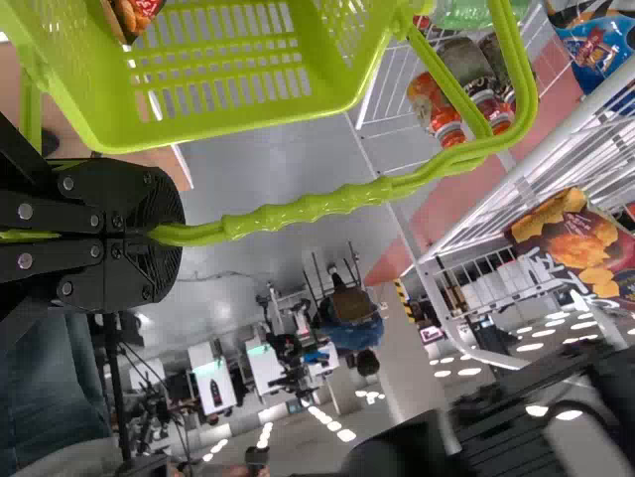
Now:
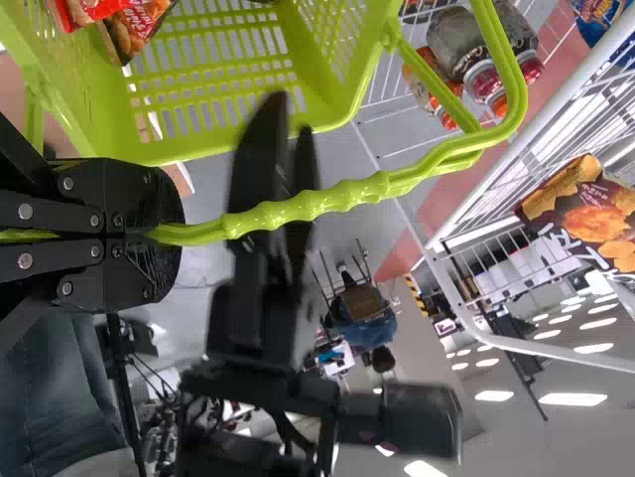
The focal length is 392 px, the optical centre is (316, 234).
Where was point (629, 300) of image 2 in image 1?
[605, 323]
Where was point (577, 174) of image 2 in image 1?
[564, 204]
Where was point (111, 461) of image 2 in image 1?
[95, 449]
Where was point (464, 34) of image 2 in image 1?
[468, 64]
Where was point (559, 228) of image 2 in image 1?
[544, 252]
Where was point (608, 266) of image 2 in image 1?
[587, 291]
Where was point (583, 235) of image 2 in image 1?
[566, 260]
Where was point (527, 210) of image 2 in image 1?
[516, 233]
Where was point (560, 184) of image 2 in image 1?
[547, 212]
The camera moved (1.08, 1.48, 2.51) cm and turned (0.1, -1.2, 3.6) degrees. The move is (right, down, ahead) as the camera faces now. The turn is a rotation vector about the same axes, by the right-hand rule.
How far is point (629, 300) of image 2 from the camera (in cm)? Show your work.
In image 1: (605, 323)
Lens distortion: small
Corrected for the turn = (605, 323) rotated by (-0.1, 1.2, -3.6) degrees = (623, 306)
Parallax in x = 623 − 629 = -6 px, too small to triangulate
Estimated depth ≈ 58.3 cm
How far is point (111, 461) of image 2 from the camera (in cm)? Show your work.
In image 1: (95, 449)
Lens distortion: small
Corrected for the turn = (95, 449) rotated by (-0.1, 1.2, -3.6) degrees = (119, 461)
Parallax in x = 119 − 111 = 8 px, too small to triangulate
Estimated depth ≈ 119.5 cm
